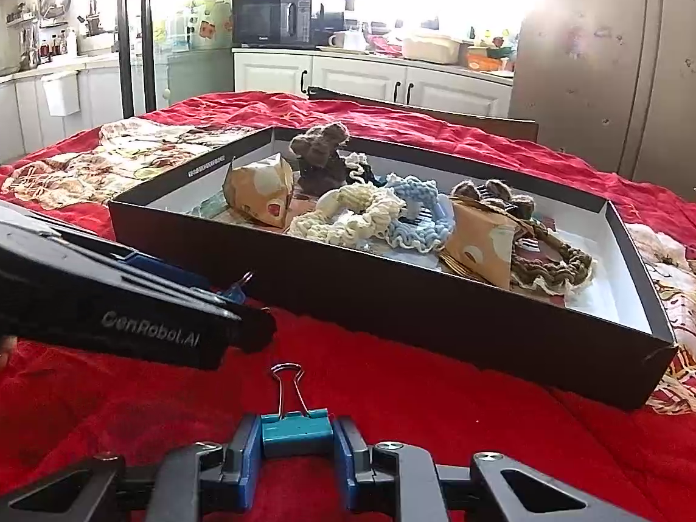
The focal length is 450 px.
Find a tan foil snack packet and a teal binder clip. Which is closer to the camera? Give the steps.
Tan foil snack packet: at (258, 190), depth ~ 29.1 cm
Teal binder clip: at (302, 431), depth ~ 13.6 cm
Comparison: 13.6 < 29.1
Closer: teal binder clip
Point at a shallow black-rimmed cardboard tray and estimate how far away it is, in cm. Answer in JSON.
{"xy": [606, 348], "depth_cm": 16.7}
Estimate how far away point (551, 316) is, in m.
0.173
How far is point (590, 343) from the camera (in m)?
0.170
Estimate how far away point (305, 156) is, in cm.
32.8
